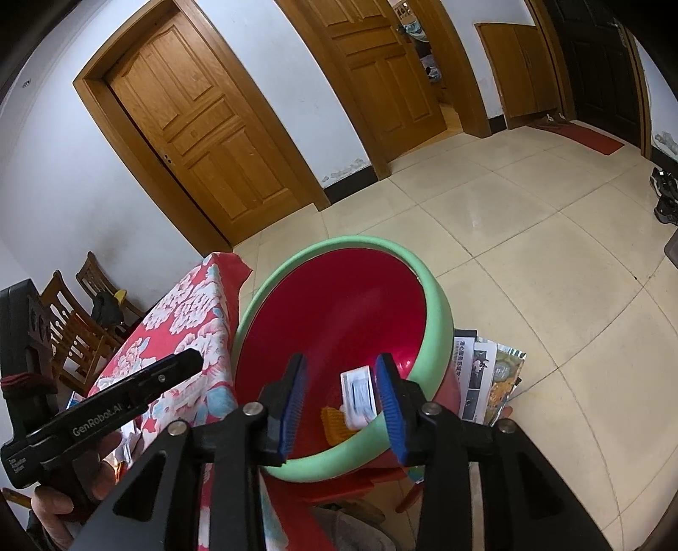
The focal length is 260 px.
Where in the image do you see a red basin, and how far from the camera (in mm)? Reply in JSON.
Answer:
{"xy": [339, 305], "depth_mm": 346}

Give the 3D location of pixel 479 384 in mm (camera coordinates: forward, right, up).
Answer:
(341, 214, -137)

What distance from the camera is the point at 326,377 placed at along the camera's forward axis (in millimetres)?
398

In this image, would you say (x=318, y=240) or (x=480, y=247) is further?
(x=318, y=240)

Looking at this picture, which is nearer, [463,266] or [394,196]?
[463,266]

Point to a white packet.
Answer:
[359, 396]

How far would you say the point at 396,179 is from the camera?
1.50 metres

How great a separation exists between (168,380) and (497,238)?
1.04 m

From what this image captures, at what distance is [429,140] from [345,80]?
944mm

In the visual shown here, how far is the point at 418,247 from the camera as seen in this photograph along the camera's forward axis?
1.02 m

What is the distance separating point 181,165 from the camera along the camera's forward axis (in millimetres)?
1468

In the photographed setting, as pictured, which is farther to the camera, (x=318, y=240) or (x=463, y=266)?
(x=318, y=240)

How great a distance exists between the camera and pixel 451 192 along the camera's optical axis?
3.835 feet

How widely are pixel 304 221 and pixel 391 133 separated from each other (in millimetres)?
940

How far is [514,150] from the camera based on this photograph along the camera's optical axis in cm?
117.0

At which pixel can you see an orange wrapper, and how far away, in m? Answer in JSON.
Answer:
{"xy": [333, 426], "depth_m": 0.337}

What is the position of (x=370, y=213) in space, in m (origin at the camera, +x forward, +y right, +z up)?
(1.356, 0.163, 0.438)

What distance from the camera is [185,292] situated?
0.39 metres

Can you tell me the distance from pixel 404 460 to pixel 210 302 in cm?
31.0

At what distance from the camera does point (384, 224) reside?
1239 millimetres
